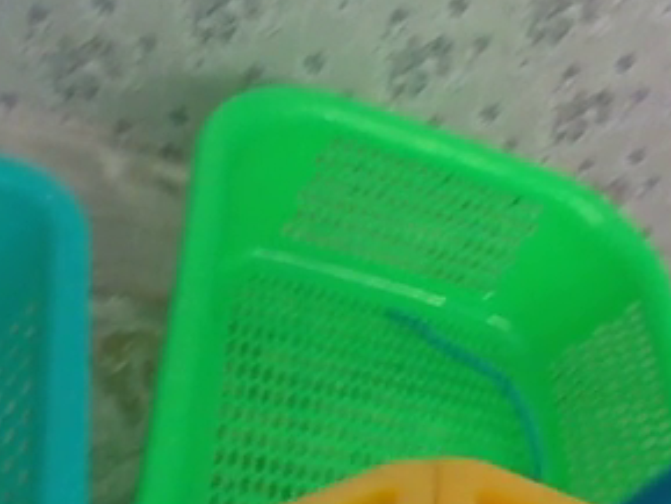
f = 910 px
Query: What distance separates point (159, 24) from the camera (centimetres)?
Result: approximately 48.0 cm
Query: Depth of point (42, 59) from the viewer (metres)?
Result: approximately 0.493 m
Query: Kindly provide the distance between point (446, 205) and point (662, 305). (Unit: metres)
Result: approximately 0.127 m
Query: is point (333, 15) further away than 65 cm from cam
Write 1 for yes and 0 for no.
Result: 0
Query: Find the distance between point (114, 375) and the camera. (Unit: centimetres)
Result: approximately 43.6 cm
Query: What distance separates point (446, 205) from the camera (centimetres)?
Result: approximately 50.0 cm
